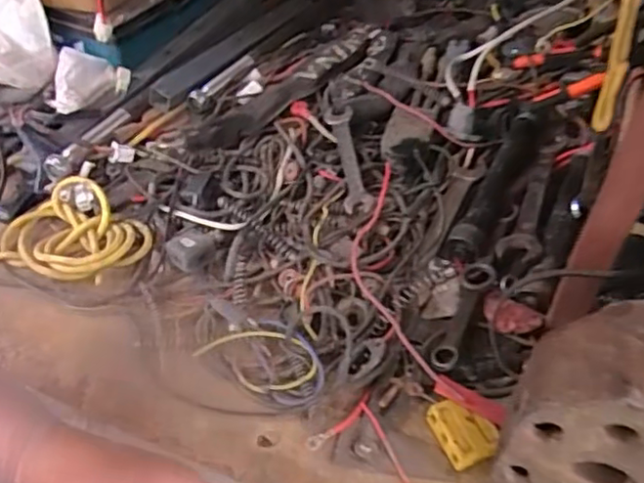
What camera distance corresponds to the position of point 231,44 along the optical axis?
760 mm

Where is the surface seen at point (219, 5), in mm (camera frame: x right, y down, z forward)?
(-129, -298, 778)

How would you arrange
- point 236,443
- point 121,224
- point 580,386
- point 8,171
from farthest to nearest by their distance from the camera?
point 8,171 > point 121,224 > point 236,443 > point 580,386

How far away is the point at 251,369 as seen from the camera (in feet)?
1.585

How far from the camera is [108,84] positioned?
0.680 meters

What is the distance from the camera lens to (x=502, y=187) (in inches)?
21.67

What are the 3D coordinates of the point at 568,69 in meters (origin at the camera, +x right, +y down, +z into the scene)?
(0.264, -0.184, 0.647)

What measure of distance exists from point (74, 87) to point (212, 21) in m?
0.205

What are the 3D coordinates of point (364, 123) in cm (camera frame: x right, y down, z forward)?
(4.5, -12.2, 63.2)

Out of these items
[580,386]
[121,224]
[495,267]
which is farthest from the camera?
[121,224]

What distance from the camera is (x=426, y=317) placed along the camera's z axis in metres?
0.499

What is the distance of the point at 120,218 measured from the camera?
579 millimetres

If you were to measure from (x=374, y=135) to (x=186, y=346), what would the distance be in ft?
0.935

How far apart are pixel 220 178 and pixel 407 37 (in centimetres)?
32.0

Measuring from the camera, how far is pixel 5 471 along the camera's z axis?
0.289 meters

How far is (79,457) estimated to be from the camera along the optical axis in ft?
0.989

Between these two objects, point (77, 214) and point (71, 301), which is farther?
point (77, 214)

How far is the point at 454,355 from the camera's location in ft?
1.476

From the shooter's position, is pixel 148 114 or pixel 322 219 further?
pixel 148 114

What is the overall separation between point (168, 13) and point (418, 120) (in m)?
0.342

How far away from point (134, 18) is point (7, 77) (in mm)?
151

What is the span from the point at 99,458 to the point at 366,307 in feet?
0.812

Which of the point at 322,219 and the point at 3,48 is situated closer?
the point at 322,219
